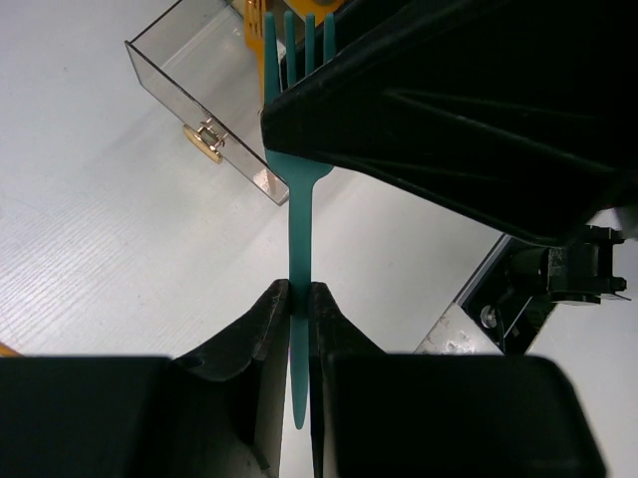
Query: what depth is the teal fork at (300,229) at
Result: Approximately 12.7 centimeters
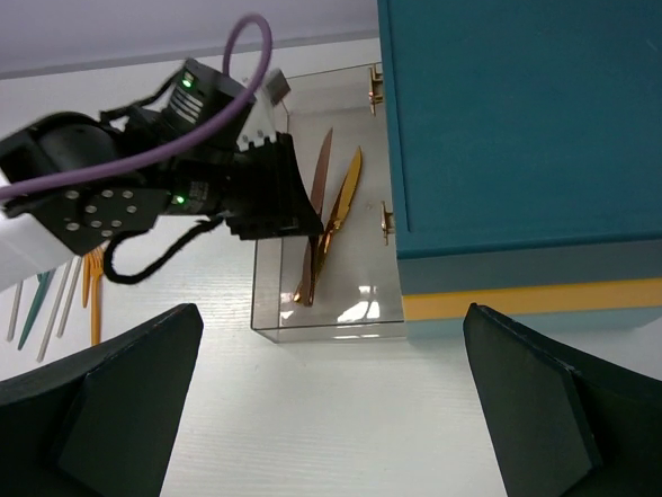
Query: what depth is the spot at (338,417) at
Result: Approximately 44.8 centimeters
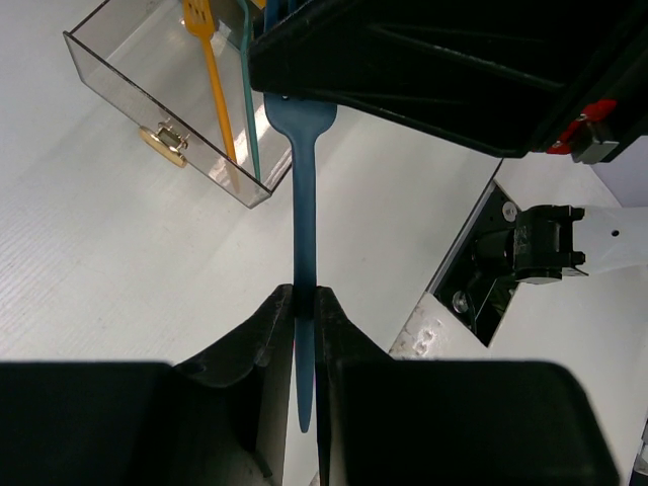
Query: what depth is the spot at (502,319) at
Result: Approximately 55.6 centimeters
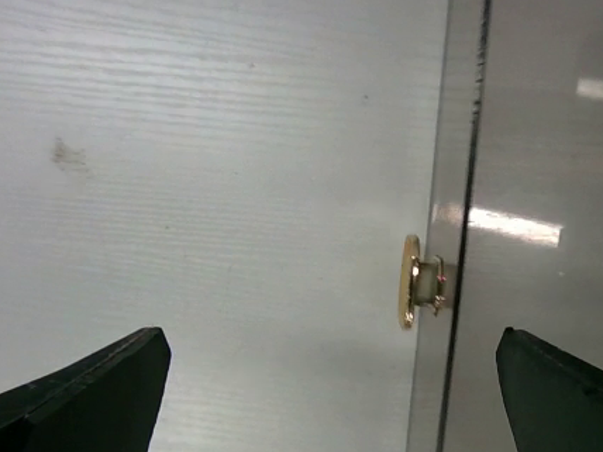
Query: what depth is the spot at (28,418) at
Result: Approximately 8.5 centimeters
